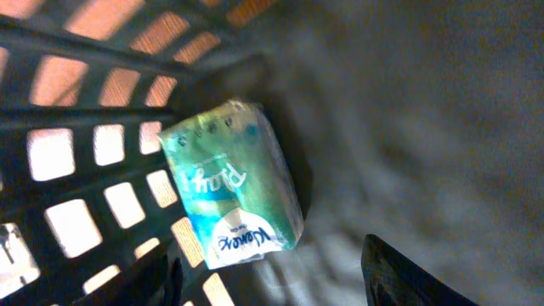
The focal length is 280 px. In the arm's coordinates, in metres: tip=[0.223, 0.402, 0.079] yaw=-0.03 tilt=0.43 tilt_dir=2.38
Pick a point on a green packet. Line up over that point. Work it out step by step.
Green packet: at (219, 144)
Going straight down, the gripper lands at: (300, 207)
Offset right in the image: about -0.034 m
Offset up in the image: about 0.032 m
Image right, in the arm's axes = (cos(yaw), sin(yaw)) = (cos(-0.03), sin(-0.03)) = (1.000, -0.030)
Image up, in the arm's axes = (-sin(yaw), cos(yaw)) = (0.030, 1.000)
Move = offset right * image right + offset up * image up = -0.034 * (1.000, -0.030) + 0.032 * (0.030, 1.000) = (-0.033, 0.033) m
Goal = tip + move = (0.223, 0.402) + (-0.033, 0.033) = (0.190, 0.435) m
Length of the move = sqrt((-0.033)^2 + 0.033^2) = 0.047 m
Lined up to begin with (within 0.02 m)? 0.047 >= 0.02, so no
